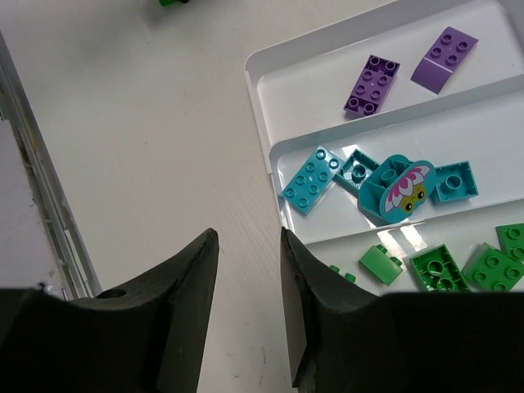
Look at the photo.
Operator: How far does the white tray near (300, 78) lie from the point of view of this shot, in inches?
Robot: Estimated at 14.2 inches.
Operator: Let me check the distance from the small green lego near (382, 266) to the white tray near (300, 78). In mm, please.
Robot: Around 222 millimetres.
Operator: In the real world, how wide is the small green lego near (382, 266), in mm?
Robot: I'd estimate 19 millimetres.
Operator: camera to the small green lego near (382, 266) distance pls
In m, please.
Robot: It's about 0.277 metres away.
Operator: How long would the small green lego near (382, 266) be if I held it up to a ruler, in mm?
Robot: Roughly 31 millimetres.
